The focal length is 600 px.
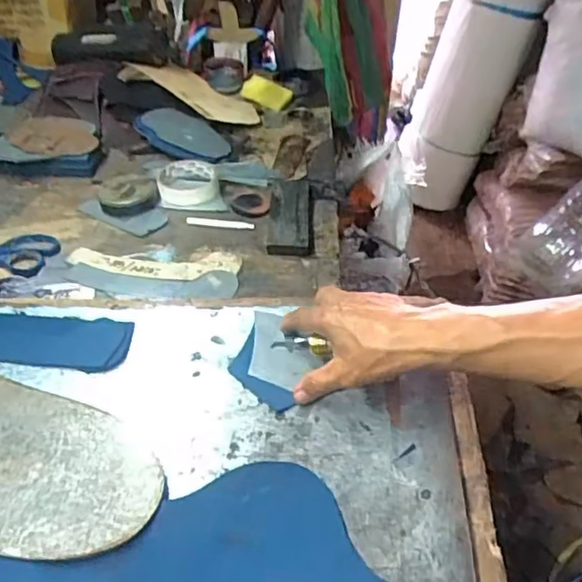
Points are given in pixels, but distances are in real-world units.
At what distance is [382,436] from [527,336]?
15.5cm

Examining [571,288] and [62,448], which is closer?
[62,448]

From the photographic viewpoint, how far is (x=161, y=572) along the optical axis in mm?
427

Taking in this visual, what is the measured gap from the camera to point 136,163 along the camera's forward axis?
3.089 feet

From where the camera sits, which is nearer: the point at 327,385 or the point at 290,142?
the point at 327,385

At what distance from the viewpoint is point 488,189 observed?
2.20m

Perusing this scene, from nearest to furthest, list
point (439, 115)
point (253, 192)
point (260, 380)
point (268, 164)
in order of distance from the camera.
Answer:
point (260, 380) → point (253, 192) → point (268, 164) → point (439, 115)

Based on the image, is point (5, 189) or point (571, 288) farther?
point (571, 288)

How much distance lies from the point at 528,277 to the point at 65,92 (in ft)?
4.26

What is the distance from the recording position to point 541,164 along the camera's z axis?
6.162 ft

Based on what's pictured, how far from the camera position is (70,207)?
2.697ft

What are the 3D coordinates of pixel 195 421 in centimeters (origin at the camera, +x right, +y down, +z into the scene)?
(-8.4, 11.5, 52.8)

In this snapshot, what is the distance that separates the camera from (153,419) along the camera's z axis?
1.728 feet

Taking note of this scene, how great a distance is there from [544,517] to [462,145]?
1.30 metres

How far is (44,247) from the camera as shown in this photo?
748 mm

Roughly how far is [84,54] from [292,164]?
1.506 ft

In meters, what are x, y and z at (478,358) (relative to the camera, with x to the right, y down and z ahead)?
(0.132, 0.047, 0.424)

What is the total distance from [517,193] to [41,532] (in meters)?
1.81

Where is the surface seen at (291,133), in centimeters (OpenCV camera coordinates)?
(0.1, -26.6, 101.8)

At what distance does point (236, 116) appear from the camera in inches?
40.09

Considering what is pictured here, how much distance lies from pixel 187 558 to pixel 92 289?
0.36 meters

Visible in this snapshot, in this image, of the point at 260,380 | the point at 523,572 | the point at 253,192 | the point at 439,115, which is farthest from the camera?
the point at 439,115

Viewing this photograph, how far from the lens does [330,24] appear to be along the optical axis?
1048mm
